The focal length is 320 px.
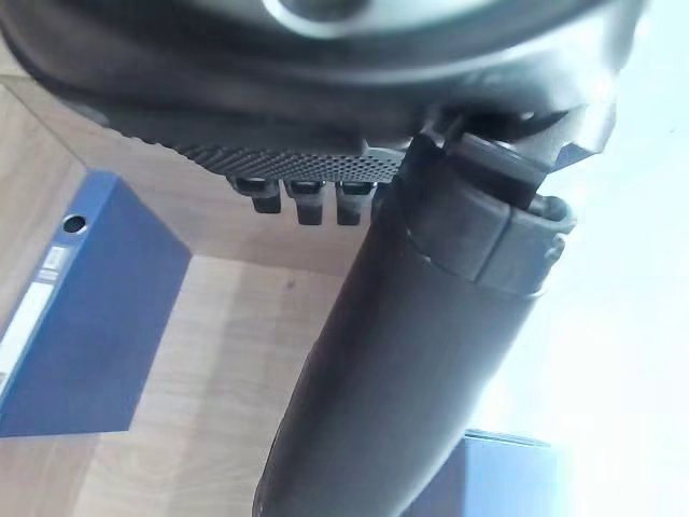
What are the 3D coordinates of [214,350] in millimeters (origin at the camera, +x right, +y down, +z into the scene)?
(-239, 126, 546)

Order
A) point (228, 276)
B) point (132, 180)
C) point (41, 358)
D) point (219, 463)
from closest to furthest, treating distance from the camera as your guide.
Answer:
1. point (41, 358)
2. point (132, 180)
3. point (219, 463)
4. point (228, 276)

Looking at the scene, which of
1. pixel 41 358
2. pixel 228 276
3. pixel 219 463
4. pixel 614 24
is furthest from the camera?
pixel 228 276

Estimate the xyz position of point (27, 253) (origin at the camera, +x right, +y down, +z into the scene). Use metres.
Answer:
(-0.347, -0.024, 0.338)

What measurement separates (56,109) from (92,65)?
0.39 m

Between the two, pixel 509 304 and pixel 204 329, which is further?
pixel 204 329

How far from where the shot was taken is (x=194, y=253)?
1.951 ft

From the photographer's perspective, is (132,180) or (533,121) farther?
(132,180)

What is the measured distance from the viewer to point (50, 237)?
0.36 m

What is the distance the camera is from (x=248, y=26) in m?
0.03

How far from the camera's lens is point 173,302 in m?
0.56

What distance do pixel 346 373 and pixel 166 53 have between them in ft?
0.17

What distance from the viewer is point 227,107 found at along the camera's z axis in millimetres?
44

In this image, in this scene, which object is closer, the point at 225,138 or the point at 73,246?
the point at 225,138

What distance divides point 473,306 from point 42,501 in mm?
616

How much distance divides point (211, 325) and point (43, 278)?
24.8 centimetres

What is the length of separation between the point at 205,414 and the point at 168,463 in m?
0.08

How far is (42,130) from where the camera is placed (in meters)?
0.33

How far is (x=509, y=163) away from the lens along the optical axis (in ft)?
0.14

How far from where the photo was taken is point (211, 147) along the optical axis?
6.0 cm

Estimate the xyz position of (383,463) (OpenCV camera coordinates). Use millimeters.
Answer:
(5, 35, 60)

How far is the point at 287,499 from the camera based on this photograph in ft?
0.24
